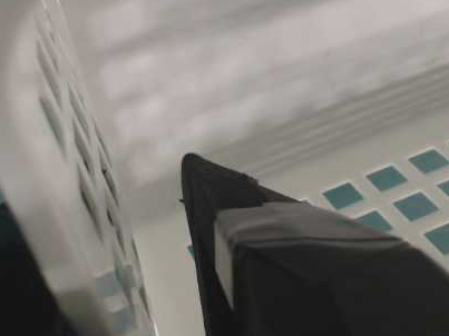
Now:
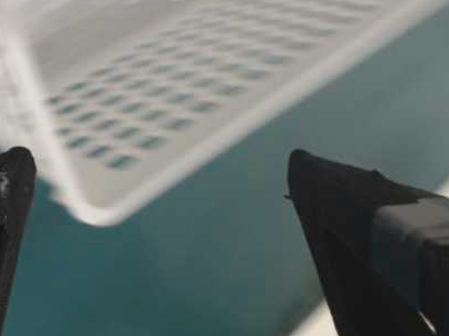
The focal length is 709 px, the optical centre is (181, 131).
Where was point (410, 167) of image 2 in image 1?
out of view
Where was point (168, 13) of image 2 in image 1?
out of view
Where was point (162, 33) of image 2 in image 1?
[447, 142]
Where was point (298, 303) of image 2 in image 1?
out of view
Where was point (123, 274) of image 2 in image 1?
out of view
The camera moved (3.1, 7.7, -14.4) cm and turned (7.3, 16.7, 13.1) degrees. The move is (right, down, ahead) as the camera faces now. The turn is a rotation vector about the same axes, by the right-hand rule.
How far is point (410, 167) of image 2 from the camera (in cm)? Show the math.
In image 1: out of view, so can't triangulate
Depth ≈ 62.1 cm
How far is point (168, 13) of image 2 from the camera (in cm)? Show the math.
In image 1: out of view, so can't triangulate
Depth ≈ 40.9 cm
